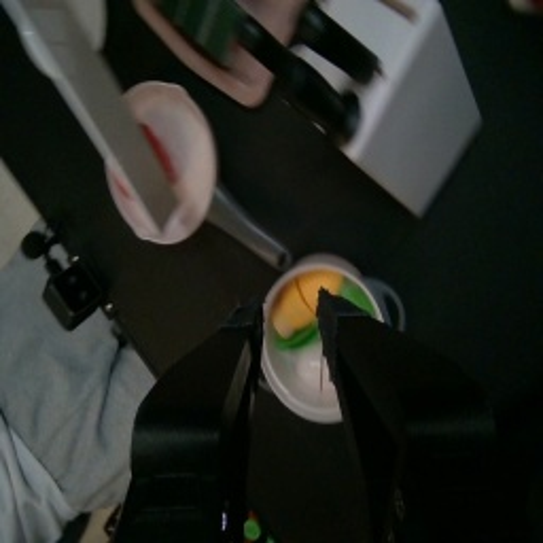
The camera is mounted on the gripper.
The camera sees the surface at 107,268 at a depth of 40.3 cm.
The camera sees the surface at 461,454 at a depth of 7.1 cm.
Of the surface at 414,124 and the surface at 514,145, the shallower in depth is the surface at 414,124.
The surface at 187,295 sits 38.6 cm from the camera.
